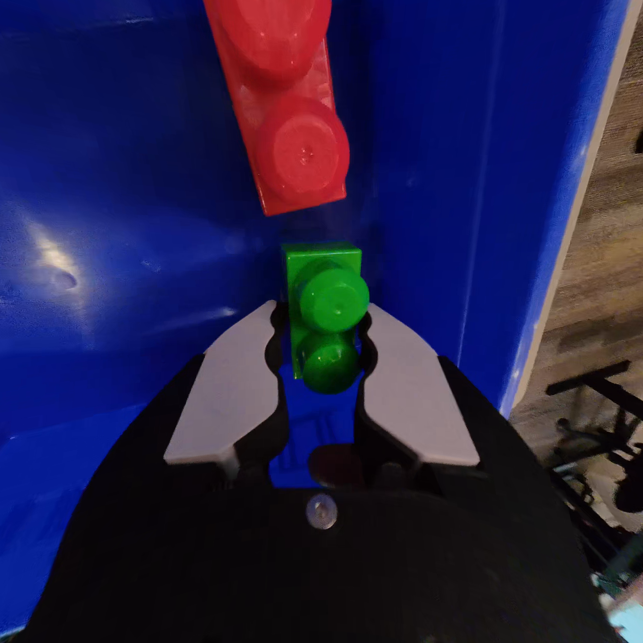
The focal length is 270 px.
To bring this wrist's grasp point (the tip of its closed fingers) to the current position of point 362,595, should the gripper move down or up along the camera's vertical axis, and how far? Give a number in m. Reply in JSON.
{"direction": "down", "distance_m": 0.049}

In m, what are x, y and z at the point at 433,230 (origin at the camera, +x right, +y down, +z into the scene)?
(0.049, -0.040, 0.119)

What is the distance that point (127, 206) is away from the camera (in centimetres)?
13.3

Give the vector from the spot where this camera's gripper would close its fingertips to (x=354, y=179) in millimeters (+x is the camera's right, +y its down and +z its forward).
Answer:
(17, -71, 3)

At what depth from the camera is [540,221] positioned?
77 millimetres

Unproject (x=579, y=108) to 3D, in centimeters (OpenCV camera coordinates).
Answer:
(5.9, -4.9, 6.2)

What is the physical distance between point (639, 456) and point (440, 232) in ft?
8.427

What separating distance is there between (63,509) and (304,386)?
13.9 cm

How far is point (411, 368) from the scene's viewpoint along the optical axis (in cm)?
8.9

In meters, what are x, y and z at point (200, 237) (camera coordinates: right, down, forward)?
(-0.066, -0.045, 0.146)

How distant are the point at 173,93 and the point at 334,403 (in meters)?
0.173

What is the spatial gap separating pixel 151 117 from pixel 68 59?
30mm

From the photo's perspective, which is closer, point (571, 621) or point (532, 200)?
point (571, 621)

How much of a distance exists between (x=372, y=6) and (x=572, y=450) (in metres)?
3.004

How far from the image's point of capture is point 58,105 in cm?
11.2

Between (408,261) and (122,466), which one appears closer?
(122,466)

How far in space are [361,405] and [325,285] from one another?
0.142 ft

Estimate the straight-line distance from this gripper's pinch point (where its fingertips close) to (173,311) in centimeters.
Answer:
9.1

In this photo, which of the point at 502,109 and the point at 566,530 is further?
the point at 502,109

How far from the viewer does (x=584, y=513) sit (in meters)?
1.912

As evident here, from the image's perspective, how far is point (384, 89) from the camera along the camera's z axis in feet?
0.395

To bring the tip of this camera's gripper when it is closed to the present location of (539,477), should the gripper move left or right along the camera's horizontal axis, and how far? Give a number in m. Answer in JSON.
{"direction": "right", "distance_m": 0.047}

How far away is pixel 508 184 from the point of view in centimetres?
8.3

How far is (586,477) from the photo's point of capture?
238.9 cm

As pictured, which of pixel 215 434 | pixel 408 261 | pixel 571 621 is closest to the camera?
pixel 571 621

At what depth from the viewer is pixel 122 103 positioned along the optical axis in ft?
0.378

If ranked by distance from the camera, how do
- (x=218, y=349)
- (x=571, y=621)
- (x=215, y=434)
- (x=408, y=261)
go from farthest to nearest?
(x=408, y=261), (x=218, y=349), (x=215, y=434), (x=571, y=621)
